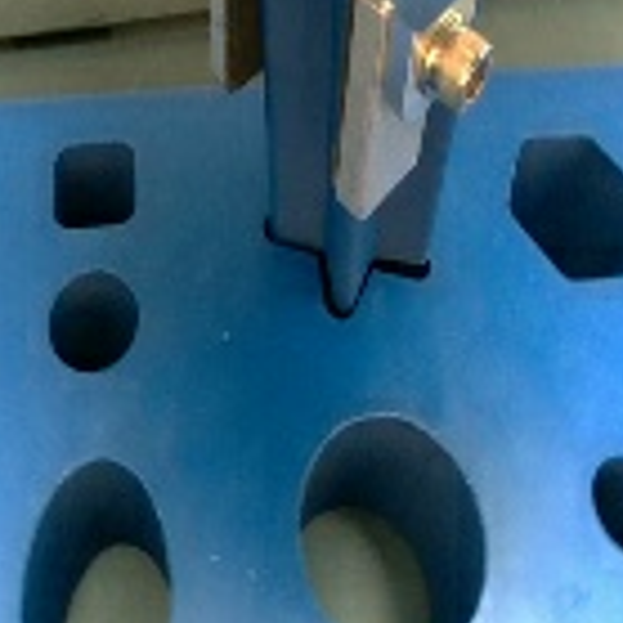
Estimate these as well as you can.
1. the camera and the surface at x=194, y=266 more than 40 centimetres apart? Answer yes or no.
No
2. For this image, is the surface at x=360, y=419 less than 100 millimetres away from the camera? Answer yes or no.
No
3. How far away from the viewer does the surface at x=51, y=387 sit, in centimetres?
Approximately 16.7 centimetres
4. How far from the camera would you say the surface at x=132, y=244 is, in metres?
Approximately 0.186 metres
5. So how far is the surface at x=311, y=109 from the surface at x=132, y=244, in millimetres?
Approximately 65 millimetres
